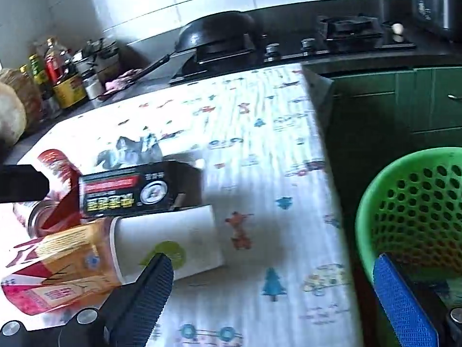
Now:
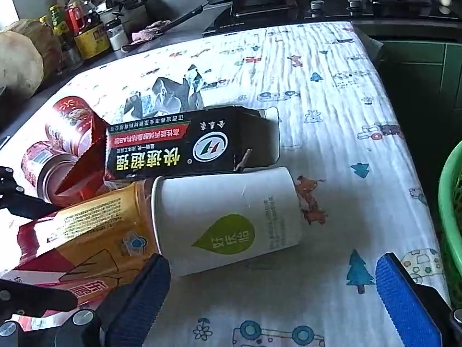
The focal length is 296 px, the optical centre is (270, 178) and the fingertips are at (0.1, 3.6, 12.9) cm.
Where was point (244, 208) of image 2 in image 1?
[177, 238]
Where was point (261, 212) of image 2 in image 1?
[190, 240]
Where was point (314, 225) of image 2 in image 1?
[241, 250]
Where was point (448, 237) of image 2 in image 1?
[360, 252]
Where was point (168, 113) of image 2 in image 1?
[127, 166]
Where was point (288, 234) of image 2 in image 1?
[213, 257]
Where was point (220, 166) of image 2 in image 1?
[161, 206]
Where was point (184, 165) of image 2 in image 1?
[136, 207]
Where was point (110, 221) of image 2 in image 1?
[78, 243]
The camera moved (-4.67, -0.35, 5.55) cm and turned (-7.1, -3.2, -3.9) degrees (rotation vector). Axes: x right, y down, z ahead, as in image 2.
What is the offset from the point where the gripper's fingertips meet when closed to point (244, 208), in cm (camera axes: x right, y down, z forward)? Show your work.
Same point in image 1: (177, 238)
Lens distortion: too large to triangulate
Estimated depth ~ 16.4 cm
Right of the camera = (x - centre x) * depth / focal length = (244 - 270) * 16.4 / 296 = -1.4 cm
Down from the camera = (y - centre y) * depth / focal length = (208 - 178) * 16.4 / 296 = 1.7 cm
Offset = (right, down, depth) - fingertips = (-1.4, 1.7, 16.4) - (0.1, 3.6, 12.9) = (-1.5, -1.9, 3.5) cm
Between the fingers? no
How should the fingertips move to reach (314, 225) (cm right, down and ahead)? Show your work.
Same point in image 1: (241, 250)
Lens distortion: small
Without the rotation = (241, 250) rotated by (7.1, 3.2, 3.9) degrees = (255, 210)
Shift in x = 255 - 314 = -59 px
Pixels from centre = 255 - 270 = -15 px
Depth = (focal length * move right - pixels from centre * move ahead) / shift = (296 * (-4.67) - (-15) * 5.55) / (-59) = (-1382.32 - (-83.25)) / (-59) = -1299.07 / (-59) = 22.0 cm
Right of the camera ~ 3.4 cm
Down from the camera ~ 3.6 cm
Offset = (right, down, depth) - fingertips = (3.4, 3.6, 22.0) - (0.1, 3.6, 12.9) = (3.3, 0.0, 9.1) cm
Between the fingers? no
